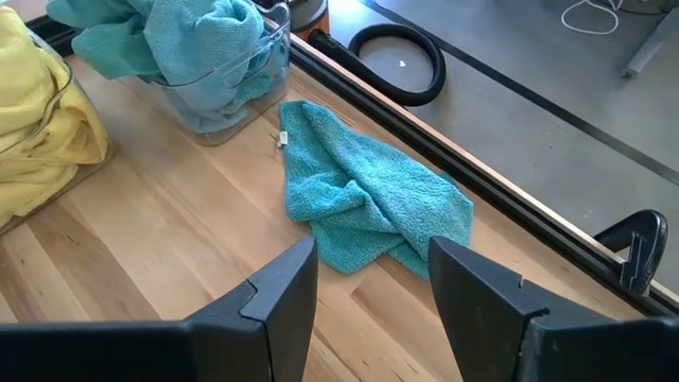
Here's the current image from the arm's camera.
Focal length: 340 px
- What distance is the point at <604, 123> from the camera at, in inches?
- Measured from the camera, the point at <604, 123> is 64.4 in away.
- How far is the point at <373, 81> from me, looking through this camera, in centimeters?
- The distance from the camera to the point at <373, 81> is 133.3 cm.
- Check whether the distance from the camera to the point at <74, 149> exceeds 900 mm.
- no
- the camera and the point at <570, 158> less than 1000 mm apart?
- no
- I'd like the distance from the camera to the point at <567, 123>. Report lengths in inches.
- The point at <567, 123> is at a depth of 64.0 in.
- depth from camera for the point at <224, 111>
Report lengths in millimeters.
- Along the camera's viewing axis, the point at <224, 111> is 387 mm out.
